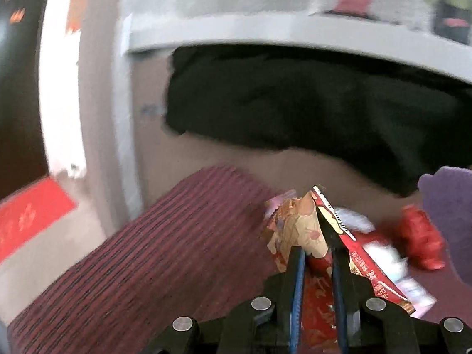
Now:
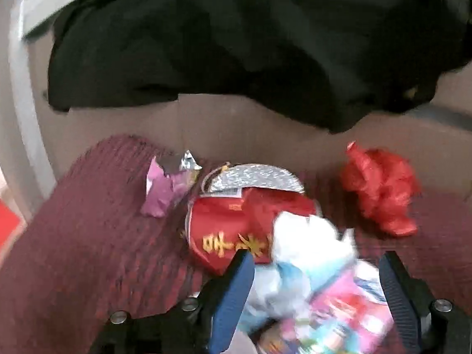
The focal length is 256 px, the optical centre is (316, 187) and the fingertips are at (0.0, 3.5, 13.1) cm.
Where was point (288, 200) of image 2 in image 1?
[369, 236]
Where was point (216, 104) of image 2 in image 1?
[314, 160]
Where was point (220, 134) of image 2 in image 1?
[312, 182]
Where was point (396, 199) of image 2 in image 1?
[434, 244]
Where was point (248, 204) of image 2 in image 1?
[343, 234]
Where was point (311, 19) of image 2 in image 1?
[393, 116]
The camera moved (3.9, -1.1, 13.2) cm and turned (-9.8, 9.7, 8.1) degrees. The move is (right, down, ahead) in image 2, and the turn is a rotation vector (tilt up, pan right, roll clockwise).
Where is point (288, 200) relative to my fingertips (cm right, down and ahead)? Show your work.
Same point in image 1: (369, 236)
Lens distortion: small
Without the rotation = (369, 236) rotated by (9.8, -9.7, -8.1) degrees = (328, 186)
Shift in x = 328 - 288 = 40 px
Pixels from centre = 328 - 316 = 12 px
Depth = (focal length * move right - pixels from centre * move ahead) / shift = (256 * 3.9 - 12 * 13.2) / 40 = (998.4 - 158.4) / 40 = 840 / 40 = 21.0 cm
Right of the camera = (x - centre x) * depth / focal length = (288 - 316) * 21.0 / 256 = -2.3 cm
Down from the camera = (y - centre y) * depth / focal length = (200 - 187) * 21.0 / 256 = 1.1 cm
From the fingertips = (right, down, depth) - fingertips = (-2.3, 1.1, 21.0) - (0.0, 3.5, 13.1) = (-2.3, -2.4, 7.9) cm
Is that point where the fingertips would close? no
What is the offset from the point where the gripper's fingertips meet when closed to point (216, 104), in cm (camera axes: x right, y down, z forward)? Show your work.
Same point in image 1: (314, 160)
Lens distortion: too large to triangulate
Depth: about 30.2 cm
Right of the camera: about -13.0 cm
Down from the camera: about -10.8 cm
From the fingertips = (right, down, depth) - fingertips = (-13.0, -10.8, 30.2) - (0.0, 3.5, 13.1) = (-13.0, -14.3, 17.1) cm
Is that point where the fingertips would close? no
